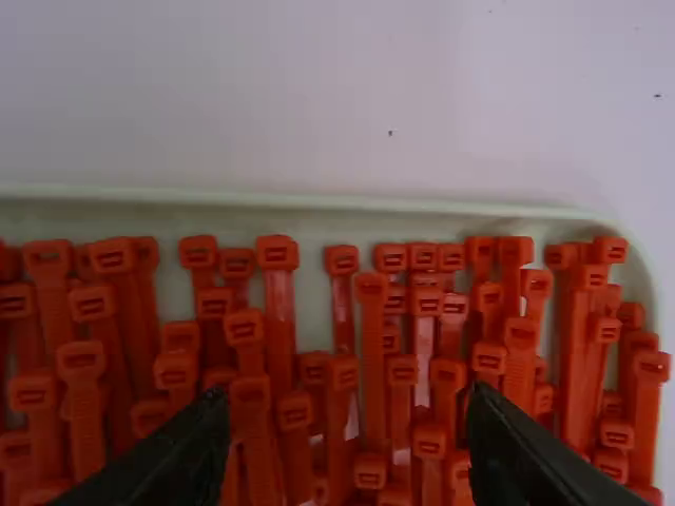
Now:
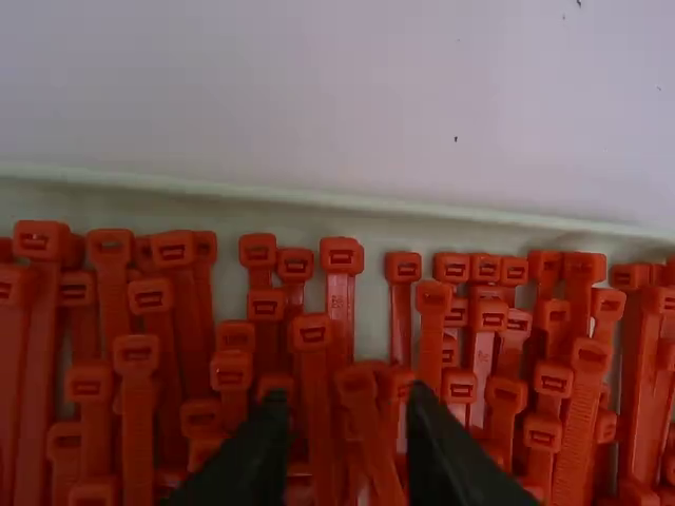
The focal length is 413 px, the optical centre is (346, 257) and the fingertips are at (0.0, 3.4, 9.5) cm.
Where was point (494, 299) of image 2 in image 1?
[430, 286]
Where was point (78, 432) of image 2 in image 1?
[27, 441]
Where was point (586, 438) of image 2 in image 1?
[522, 410]
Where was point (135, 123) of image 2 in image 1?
[69, 134]
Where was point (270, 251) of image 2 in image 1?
[210, 252]
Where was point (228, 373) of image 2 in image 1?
[172, 373]
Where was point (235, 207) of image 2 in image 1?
[173, 211]
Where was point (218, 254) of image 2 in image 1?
[161, 258]
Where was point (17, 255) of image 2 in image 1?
out of view
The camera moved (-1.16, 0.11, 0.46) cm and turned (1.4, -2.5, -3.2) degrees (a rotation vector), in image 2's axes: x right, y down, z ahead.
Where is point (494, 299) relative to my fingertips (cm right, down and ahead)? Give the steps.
Match in image 1: (430, 286)
Lens distortion: small
With the camera's turn undone = (430, 286) rotated by (-1.4, 2.5, 3.2) degrees = (447, 302)
Parallax in x = 447 − 494 = -47 px
Pixels from centre = 447 − 346 = 101 px
Depth = (focal length × move right − pixels from centre × move ahead) ÷ parallax = (413 × (-1.16) − 101 × 0.46) ÷ (-47) = (-479.08 − 46.46) ÷ (-47) = -525.54 ÷ (-47) = 11.2 cm
Right of the camera = (x − centre x) × depth ÷ focal length = (494 − 346) × 11.2 ÷ 413 = 4.0 cm
Down from the camera = (y − centre y) × depth ÷ focal length = (299 − 257) × 11.2 ÷ 413 = 1.1 cm
From the fingertips = (right, down, depth) − fingertips = (4.0, 1.1, 11.2) − (0.0, 3.4, 9.5) = (4.0, -2.3, 1.7) cm
Is that point where the fingertips would close? no
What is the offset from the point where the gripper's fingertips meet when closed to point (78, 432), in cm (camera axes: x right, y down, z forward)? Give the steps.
Match in image 1: (27, 441)
Lens distortion: small
With the camera's turn undone = (27, 441) rotated by (-1.4, 2.5, 3.2) degrees = (42, 430)
Parallax in x = 42 − 78 = -36 px
Pixels from centre = 42 − 346 = -304 px
Depth = (focal length × move right − pixels from centre × move ahead) ÷ parallax = (413 × (-1.16) − (-304) × 0.46) ÷ (-36) = (-479.08 − (-139.84)) ÷ (-36) = -339.24 ÷ (-36) = 9.4 cm
Right of the camera = (x − centre x) × depth ÷ focal length = (78 − 346) × 9.4 ÷ 413 = -6.1 cm
Down from the camera = (y − centre y) × depth ÷ focal length = (432 − 257) × 9.4 ÷ 413 = 4.0 cm
From the fingertips = (right, down, depth) − fingertips = (-6.1, 4.0, 9.4) − (0.0, 3.4, 9.5) = (-6.1, 0.6, -0.1) cm
Is that point where the fingertips would close? no
